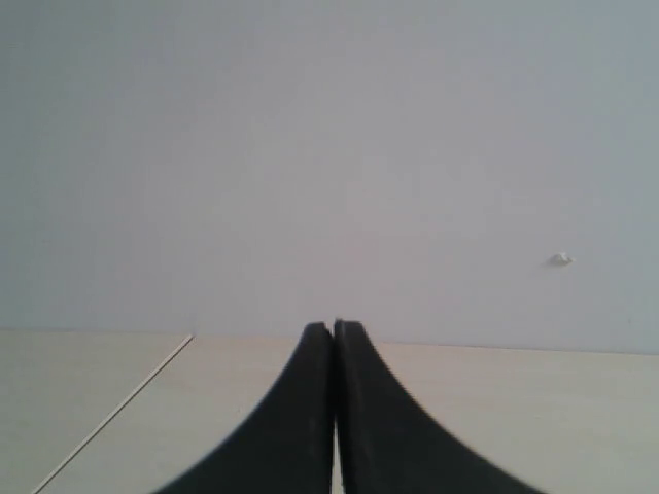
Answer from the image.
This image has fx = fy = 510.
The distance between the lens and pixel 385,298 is 27 inches.
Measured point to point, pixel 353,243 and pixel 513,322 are 9 inches apart.
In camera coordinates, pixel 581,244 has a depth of 25 inches.
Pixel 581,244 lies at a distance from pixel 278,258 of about 15 inches.
